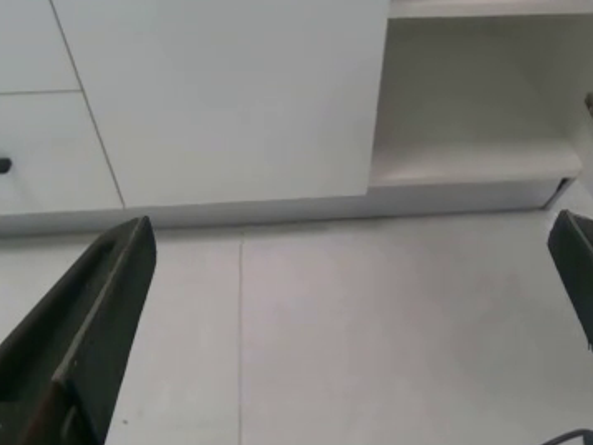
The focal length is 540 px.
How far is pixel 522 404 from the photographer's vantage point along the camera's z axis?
2.464 ft

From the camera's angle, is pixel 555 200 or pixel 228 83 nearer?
pixel 228 83

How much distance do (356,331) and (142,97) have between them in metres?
0.46

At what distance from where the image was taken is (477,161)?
0.92 m

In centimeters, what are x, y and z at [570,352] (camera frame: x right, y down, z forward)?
(42.4, 20.3, 81.4)

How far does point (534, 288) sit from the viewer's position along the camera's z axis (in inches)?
35.47

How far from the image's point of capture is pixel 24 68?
68.4 cm

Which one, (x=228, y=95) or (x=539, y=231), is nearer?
(x=228, y=95)

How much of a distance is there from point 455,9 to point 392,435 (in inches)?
22.00

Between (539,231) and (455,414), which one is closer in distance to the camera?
(455,414)

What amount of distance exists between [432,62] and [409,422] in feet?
2.44

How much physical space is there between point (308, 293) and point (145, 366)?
27.4cm

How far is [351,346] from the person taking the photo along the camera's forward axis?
813 mm

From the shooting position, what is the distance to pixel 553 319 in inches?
33.79

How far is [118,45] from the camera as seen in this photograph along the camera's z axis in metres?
0.67

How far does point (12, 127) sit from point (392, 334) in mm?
614

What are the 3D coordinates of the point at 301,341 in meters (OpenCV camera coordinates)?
(0.006, 0.182, 0.819)

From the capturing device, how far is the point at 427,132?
979 millimetres

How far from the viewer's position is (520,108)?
1.03 meters

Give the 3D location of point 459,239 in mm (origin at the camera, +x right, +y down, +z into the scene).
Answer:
(291, 33, 970)

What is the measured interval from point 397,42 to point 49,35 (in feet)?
2.45
